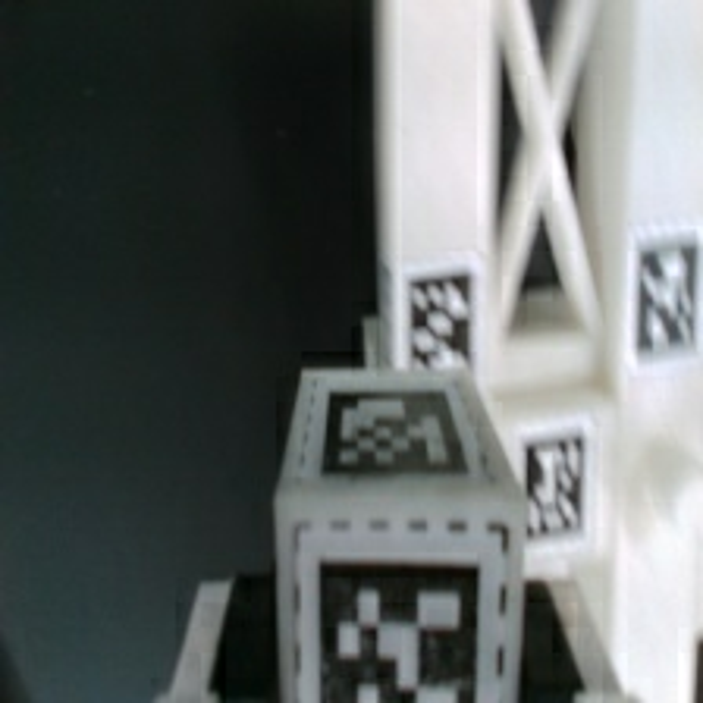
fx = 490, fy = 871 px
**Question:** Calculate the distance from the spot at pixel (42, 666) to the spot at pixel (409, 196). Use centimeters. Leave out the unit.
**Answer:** 24.2

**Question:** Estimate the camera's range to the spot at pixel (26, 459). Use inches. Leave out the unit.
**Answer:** 9.5

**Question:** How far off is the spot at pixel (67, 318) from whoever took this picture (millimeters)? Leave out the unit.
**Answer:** 235

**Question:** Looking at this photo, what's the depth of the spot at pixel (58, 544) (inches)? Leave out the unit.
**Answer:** 9.8

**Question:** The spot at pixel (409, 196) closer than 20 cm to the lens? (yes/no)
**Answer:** Yes.

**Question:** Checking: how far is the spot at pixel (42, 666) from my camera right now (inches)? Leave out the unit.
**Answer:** 10.1

